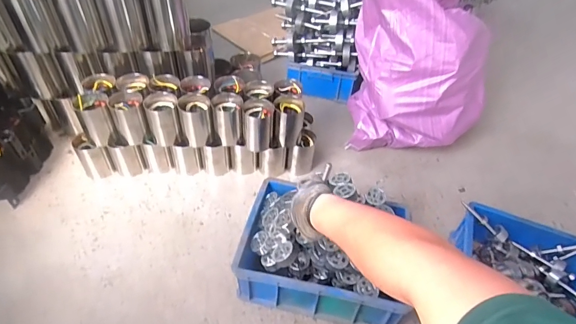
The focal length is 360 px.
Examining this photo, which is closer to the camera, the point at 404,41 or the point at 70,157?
the point at 404,41

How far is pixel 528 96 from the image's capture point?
4.833ft

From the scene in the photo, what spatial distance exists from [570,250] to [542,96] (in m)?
0.82

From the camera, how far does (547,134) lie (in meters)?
1.43

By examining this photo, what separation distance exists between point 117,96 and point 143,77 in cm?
11.0

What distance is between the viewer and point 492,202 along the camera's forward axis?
1.22 metres

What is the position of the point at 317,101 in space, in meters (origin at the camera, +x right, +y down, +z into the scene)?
(0.120, -0.244, 1.442)

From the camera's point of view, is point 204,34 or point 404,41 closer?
point 404,41

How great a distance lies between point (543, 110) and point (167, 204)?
148.0 cm

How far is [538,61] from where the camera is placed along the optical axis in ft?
4.96

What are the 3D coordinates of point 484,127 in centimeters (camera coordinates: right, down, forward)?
(87.1, -15.6, 158.6)

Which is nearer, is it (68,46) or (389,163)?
(68,46)

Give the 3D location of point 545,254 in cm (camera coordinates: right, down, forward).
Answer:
(65.8, 23.7, 91.1)

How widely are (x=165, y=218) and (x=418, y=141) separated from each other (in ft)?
2.78

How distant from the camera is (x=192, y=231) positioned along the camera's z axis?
100.2 centimetres

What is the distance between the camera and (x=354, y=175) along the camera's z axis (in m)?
1.21

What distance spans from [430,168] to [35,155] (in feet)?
4.17

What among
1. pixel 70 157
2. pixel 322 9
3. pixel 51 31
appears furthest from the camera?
pixel 322 9

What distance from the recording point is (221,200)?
42.80 inches

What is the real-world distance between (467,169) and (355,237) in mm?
910

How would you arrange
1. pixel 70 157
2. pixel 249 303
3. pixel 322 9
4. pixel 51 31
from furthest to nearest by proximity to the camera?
pixel 322 9 > pixel 70 157 > pixel 51 31 > pixel 249 303

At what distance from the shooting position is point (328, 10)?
131.1 centimetres

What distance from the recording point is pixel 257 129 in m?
1.02
